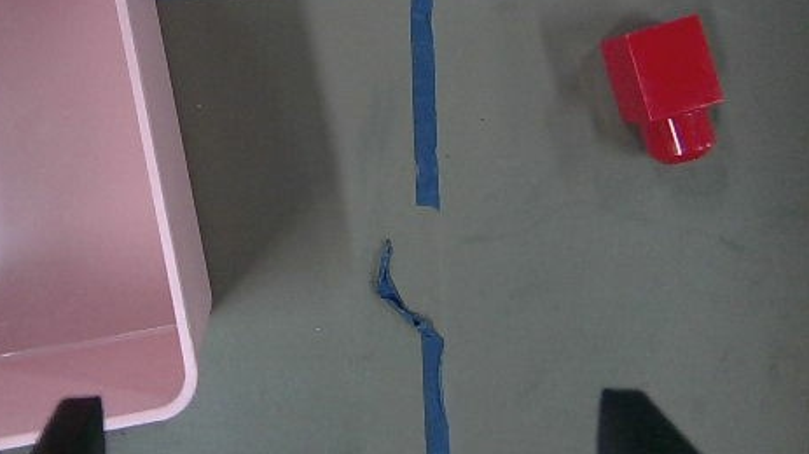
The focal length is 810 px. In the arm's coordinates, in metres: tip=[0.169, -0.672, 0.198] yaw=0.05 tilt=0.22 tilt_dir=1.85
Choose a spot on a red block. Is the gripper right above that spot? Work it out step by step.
Red block: at (663, 86)
Going straight down, the gripper lands at: (340, 297)
Offset right in the image ≈ 0.131 m
Offset up in the image ≈ 0.085 m
Image right, in the arm's axes = (cos(yaw), sin(yaw)) = (cos(0.05), sin(0.05)) = (0.999, 0.050)
Image up, in the arm's axes = (-sin(yaw), cos(yaw)) = (-0.050, 0.999)
Move = offset right × image right + offset up × image up = 0.131 × (0.999, 0.050) + 0.085 × (-0.050, 0.999) = (0.127, 0.091) m
Target = tip + move = (0.169, -0.672) + (0.127, 0.091) = (0.296, -0.581) m
Length of the move = √(0.127² + 0.091²) = 0.156 m
Lined up (within 0.02 m)? 0.156 ≥ 0.02, so no
